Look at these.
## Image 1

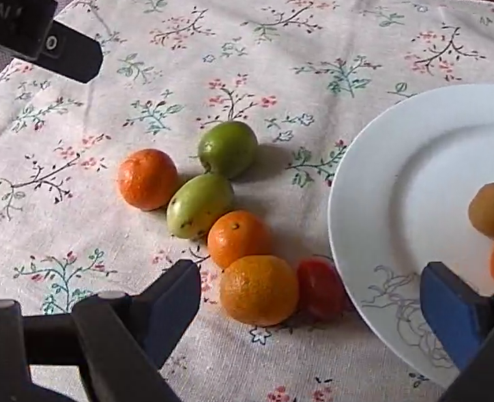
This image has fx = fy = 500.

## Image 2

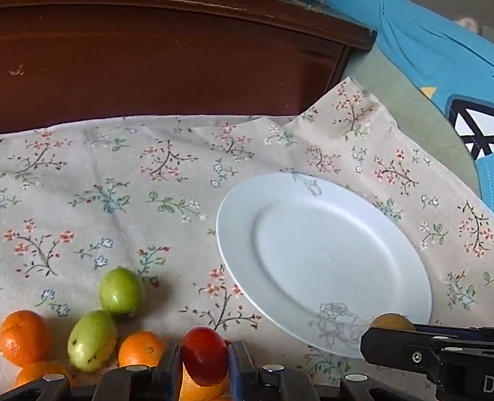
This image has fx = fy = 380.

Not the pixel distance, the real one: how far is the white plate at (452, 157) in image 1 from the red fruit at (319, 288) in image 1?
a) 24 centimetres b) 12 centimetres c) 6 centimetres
b
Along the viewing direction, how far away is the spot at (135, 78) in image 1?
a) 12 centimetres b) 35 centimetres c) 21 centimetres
b
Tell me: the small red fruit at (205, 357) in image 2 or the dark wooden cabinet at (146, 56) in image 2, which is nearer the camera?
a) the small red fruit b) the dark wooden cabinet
a
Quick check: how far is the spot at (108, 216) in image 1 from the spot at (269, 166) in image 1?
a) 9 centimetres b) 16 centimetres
a
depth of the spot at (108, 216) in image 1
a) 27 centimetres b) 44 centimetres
a
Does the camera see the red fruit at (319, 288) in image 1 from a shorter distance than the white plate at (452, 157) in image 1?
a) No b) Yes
b
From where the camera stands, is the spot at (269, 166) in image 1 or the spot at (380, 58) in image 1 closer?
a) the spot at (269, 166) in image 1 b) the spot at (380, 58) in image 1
a
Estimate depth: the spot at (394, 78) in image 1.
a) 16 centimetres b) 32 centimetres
b
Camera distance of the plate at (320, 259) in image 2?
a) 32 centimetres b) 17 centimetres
a
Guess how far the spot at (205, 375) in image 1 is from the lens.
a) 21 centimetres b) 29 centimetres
a
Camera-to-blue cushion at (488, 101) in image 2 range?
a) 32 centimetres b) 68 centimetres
a
